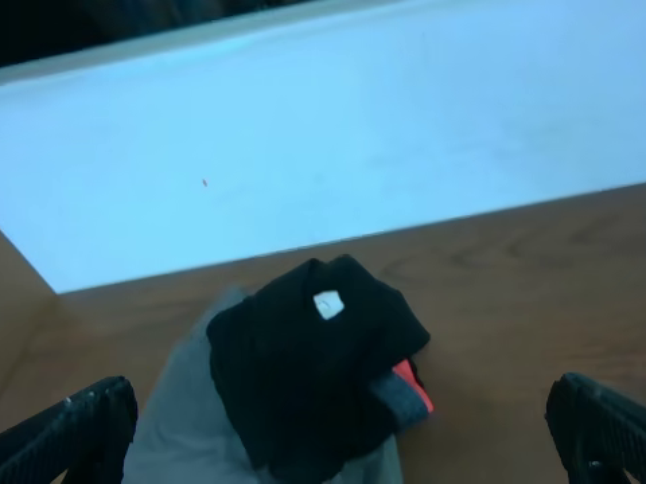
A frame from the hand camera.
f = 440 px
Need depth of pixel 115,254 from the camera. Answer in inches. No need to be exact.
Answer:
30
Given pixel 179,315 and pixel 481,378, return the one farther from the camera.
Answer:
pixel 179,315
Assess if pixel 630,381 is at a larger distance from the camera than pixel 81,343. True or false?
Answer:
False
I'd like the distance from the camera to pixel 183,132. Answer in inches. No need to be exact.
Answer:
25
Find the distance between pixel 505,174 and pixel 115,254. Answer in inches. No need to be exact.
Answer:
27
